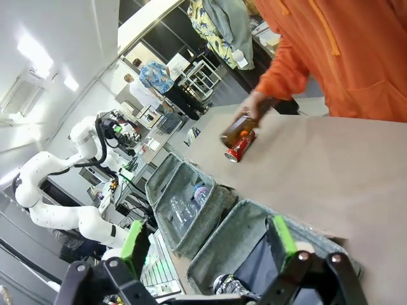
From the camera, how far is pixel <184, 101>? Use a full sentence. The picture puts pixel <184, 101> at a depth of 14.7 feet.
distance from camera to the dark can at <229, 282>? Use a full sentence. The estimated depth of the dark can at <229, 282> from the camera is 1.3 feet.
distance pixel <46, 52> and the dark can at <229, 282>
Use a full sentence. As the crow flies, pixel <46, 52> to the dark can at <229, 282> is 10.6 feet.
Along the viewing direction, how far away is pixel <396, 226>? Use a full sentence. Looking through the camera, pixel <396, 226> is about 0.8 feet away.
